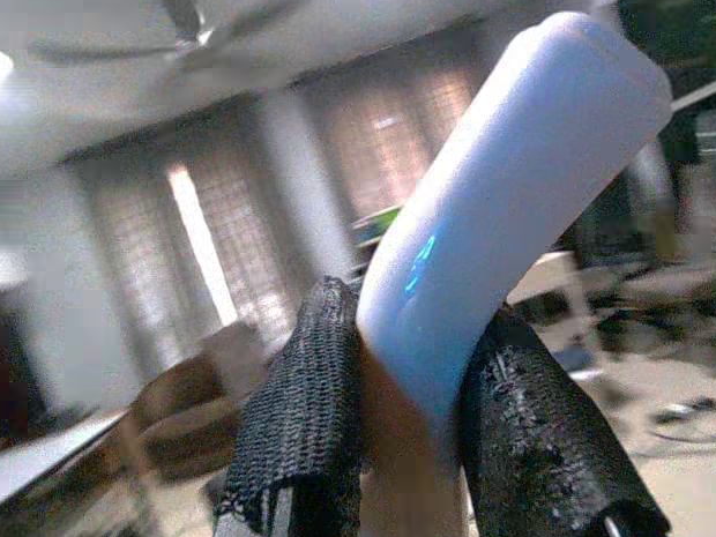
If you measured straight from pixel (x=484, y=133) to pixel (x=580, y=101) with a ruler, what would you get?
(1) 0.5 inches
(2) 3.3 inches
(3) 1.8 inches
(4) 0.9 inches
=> 1
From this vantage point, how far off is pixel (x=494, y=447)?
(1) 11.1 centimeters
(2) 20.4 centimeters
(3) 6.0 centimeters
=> 3
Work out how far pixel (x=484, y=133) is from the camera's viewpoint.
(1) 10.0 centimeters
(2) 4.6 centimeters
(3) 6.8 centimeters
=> 3
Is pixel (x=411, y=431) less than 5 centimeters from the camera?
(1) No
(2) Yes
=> 1
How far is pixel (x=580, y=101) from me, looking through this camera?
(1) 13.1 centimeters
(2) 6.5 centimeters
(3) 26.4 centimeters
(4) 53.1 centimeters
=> 2
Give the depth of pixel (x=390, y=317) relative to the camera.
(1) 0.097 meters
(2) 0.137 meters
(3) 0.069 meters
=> 3
